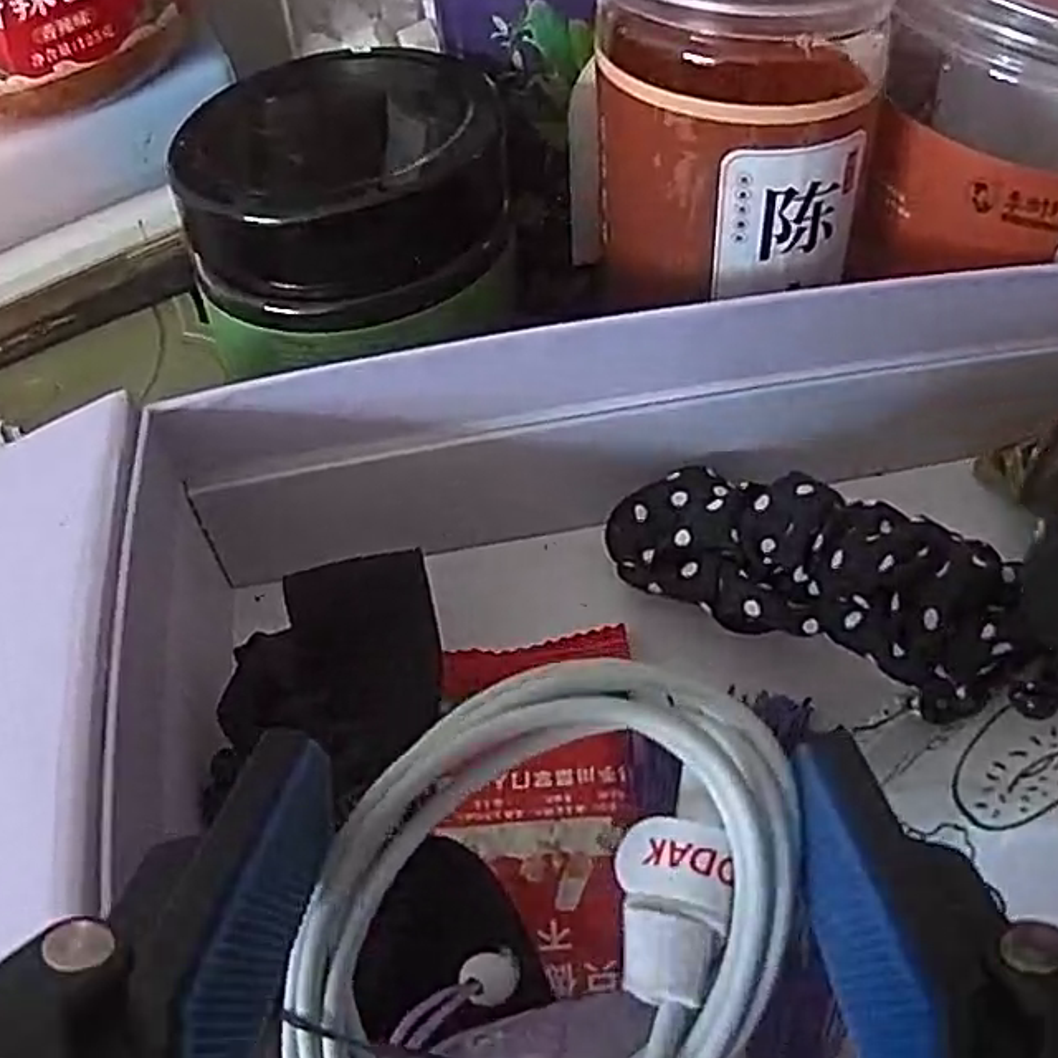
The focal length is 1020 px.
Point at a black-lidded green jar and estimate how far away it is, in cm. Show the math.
Location: (339, 185)
Endpoints: (187, 233), (506, 174)
Apparent span = sqrt((506 - 187)^2 + (233 - 174)^2) = 324 px
Real span ≈ 6.5 cm
Distance = focal length * real span / apparent span = 1020 * 6.5 / 324 = 20.5 cm
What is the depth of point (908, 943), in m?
0.08
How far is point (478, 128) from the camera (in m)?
0.20
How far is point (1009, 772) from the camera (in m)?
0.14
